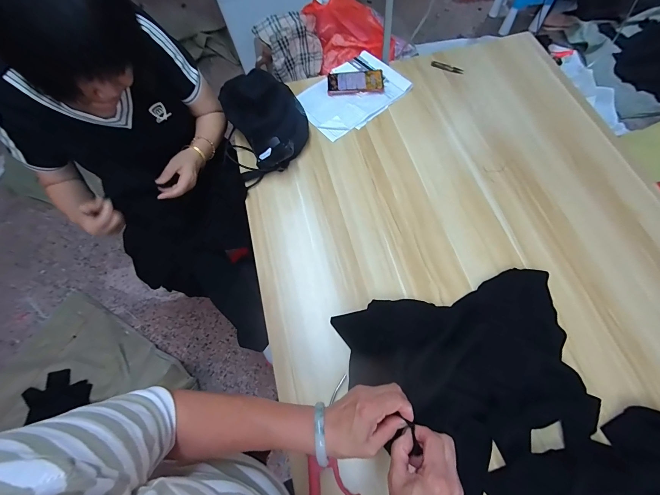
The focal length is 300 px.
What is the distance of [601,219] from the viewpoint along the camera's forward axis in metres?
0.710

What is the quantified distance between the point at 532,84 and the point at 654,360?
754 mm

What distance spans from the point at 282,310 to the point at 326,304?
0.320ft

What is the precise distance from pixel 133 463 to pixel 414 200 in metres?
0.688

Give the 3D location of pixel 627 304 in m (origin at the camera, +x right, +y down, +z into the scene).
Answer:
(0.627, 0.120, 0.623)

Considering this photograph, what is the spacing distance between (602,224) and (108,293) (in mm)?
1942

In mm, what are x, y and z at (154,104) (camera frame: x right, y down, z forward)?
(-401, -326, 676)

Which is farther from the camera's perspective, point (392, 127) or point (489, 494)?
point (392, 127)

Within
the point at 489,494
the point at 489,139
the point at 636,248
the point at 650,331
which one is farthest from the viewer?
the point at 489,139

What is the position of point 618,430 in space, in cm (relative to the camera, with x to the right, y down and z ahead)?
(50.0, 31.8, 51.3)

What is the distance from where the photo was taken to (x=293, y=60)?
3.170 ft

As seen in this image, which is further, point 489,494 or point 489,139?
point 489,139

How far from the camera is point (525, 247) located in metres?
0.679

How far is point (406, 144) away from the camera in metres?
0.818

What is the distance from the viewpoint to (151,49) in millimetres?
598

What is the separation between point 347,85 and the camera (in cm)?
88.7

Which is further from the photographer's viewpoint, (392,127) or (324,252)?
(392,127)

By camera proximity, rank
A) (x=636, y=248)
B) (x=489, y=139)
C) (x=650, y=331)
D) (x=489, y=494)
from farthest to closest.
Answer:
1. (x=489, y=139)
2. (x=636, y=248)
3. (x=650, y=331)
4. (x=489, y=494)

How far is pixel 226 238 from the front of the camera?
86.0 centimetres

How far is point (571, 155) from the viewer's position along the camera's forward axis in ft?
2.628

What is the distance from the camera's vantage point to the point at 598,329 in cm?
60.5

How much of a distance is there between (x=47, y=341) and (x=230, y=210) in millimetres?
1242

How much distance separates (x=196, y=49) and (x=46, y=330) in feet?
6.286
